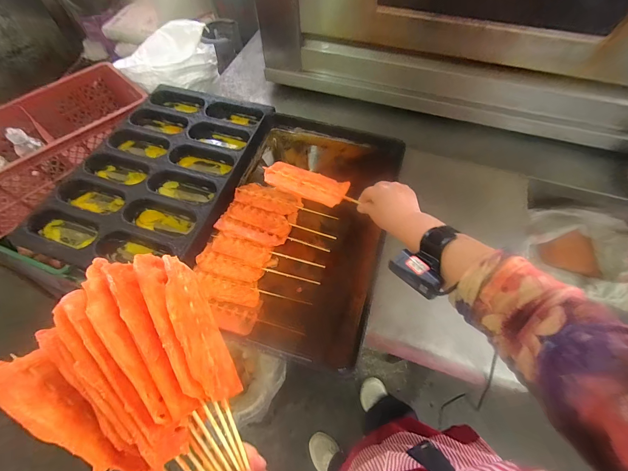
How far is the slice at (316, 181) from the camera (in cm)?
54.1
